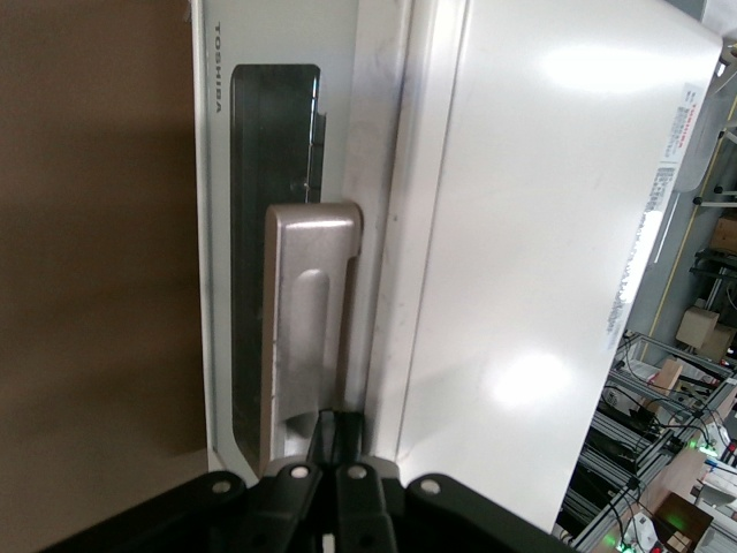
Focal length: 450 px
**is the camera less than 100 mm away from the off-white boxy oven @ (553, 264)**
no

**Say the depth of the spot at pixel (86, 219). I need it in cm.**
25.4

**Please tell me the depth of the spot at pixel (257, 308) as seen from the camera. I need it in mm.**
223

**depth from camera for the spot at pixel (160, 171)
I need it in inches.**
10.7

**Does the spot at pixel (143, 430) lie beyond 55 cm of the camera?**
no

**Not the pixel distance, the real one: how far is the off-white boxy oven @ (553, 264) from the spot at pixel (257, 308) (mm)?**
140

